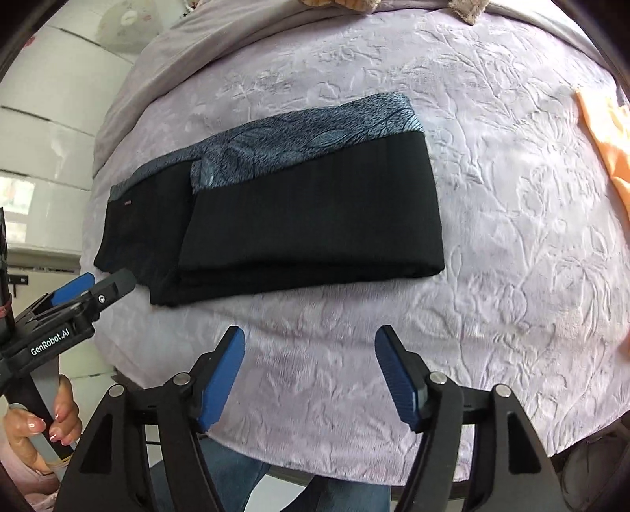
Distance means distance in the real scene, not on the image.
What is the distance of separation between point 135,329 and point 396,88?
48.4 centimetres

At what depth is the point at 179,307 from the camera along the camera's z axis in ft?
0.879

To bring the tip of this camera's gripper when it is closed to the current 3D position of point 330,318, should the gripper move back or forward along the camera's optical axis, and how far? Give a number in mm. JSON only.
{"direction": "forward", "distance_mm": 62}

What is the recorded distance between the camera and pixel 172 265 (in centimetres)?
25.6

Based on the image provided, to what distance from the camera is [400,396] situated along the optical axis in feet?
0.248

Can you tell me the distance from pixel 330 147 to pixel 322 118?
37 millimetres

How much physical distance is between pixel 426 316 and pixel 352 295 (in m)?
0.060

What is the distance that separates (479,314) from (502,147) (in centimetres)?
15.3

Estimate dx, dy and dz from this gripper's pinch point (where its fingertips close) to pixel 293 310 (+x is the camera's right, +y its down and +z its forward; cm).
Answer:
(-1.7, 0.2, 7.7)

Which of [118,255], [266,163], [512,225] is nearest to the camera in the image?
[512,225]

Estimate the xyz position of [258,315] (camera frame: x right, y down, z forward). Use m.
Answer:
(-0.049, 0.046, 0.220)

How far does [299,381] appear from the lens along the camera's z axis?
0.645 feet

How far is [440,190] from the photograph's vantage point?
0.168m

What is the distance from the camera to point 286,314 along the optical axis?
0.209 meters

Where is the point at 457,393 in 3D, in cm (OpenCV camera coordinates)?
(4.8, 4.2, 6.0)

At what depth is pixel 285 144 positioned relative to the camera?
0.200 m

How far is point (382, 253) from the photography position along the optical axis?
0.157m

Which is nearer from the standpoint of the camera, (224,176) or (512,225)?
(512,225)

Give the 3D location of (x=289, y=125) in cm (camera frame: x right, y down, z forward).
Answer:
(-2.1, -13.4, 20.2)

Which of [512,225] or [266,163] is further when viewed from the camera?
[266,163]

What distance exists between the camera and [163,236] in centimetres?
26.7

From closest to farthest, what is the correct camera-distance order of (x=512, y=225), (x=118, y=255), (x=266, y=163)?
(x=512, y=225) → (x=266, y=163) → (x=118, y=255)

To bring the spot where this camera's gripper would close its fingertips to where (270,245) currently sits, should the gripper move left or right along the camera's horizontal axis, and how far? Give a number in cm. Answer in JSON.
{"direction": "left", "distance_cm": 3.3}

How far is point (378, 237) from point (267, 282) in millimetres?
99

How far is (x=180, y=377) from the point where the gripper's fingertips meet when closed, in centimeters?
7.6

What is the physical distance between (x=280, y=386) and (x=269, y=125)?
0.254 meters
